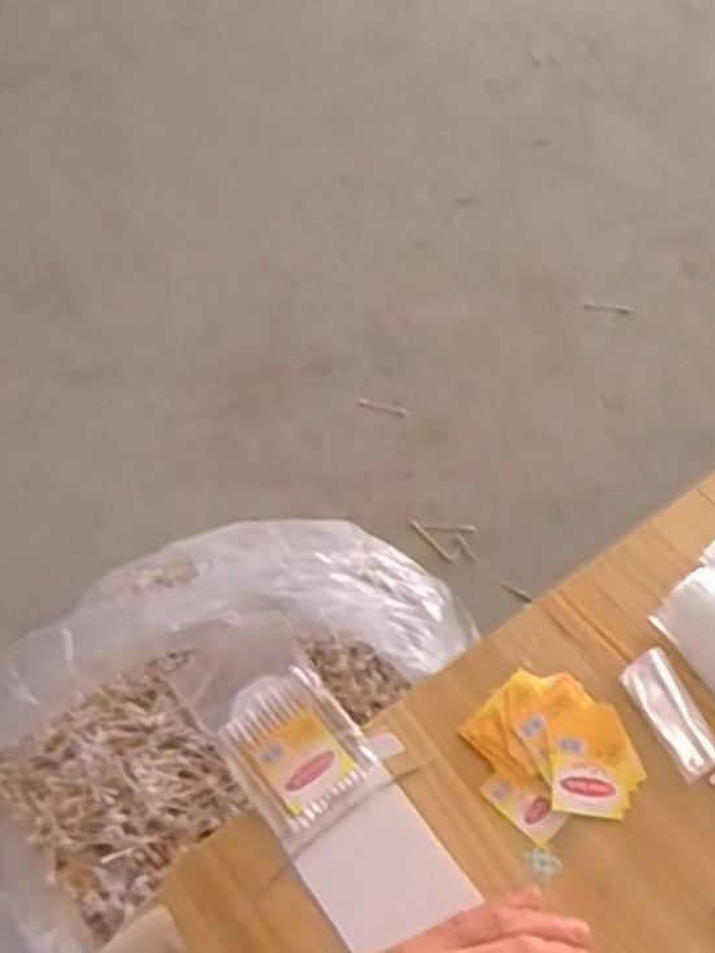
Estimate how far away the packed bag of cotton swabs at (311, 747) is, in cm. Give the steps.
Edges: (242, 689), (340, 813)
True size ≈ 8.1 cm
Apparent size = √((340 − 242)² + (813 − 689)²) = 158 px
Focal length ≈ 940 px
Distance from the camera = focal length × true size / apparent size = 940 × 8.1 / 158 = 48.2 cm
